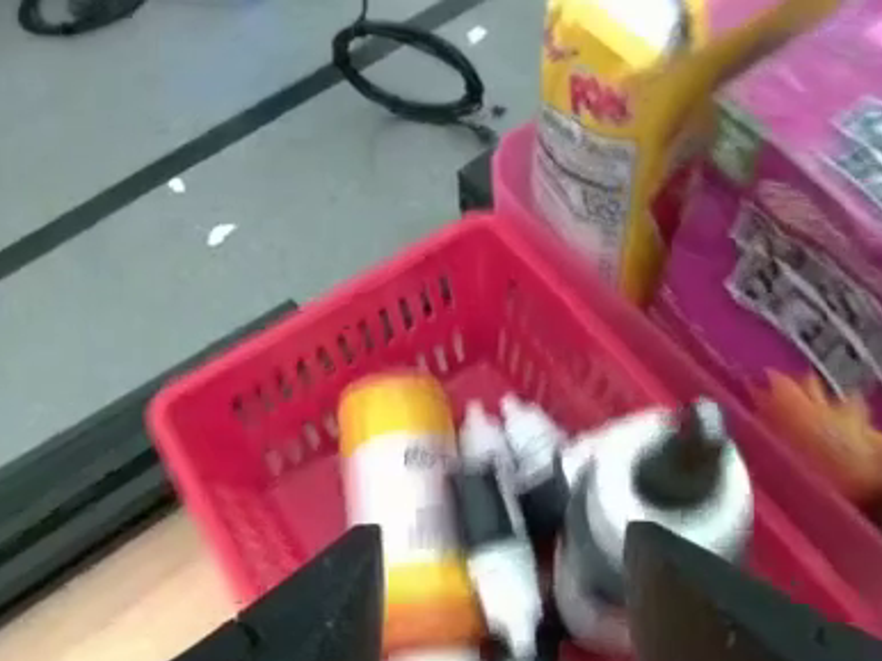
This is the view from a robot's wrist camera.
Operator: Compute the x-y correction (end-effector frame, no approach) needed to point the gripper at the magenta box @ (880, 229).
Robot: 2.6 inches right / 1.7 inches up
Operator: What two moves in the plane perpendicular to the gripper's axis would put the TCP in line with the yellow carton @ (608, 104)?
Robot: 1.0 inches right / 2.5 inches up
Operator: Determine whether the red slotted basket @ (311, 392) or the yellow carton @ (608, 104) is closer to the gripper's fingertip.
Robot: the yellow carton
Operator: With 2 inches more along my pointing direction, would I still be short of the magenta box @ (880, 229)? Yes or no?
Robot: no
